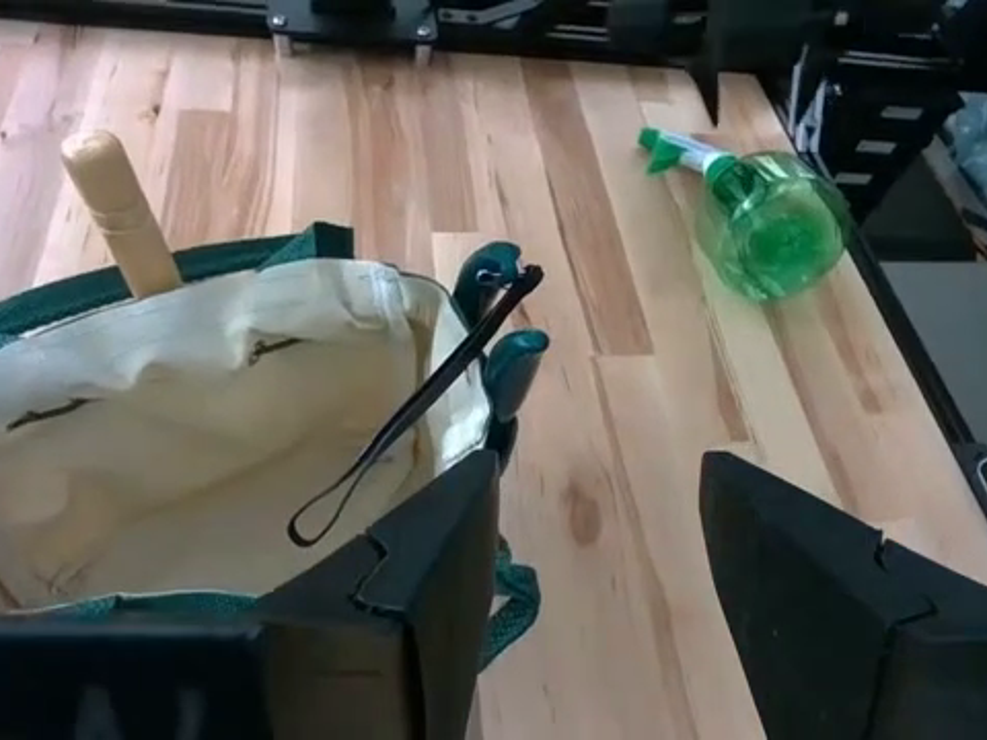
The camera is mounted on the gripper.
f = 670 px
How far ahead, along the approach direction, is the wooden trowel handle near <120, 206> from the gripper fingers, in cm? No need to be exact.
About 11cm

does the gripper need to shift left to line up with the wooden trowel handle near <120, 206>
Yes

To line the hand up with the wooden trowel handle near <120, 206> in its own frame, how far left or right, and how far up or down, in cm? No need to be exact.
Left by 14cm, up by 4cm

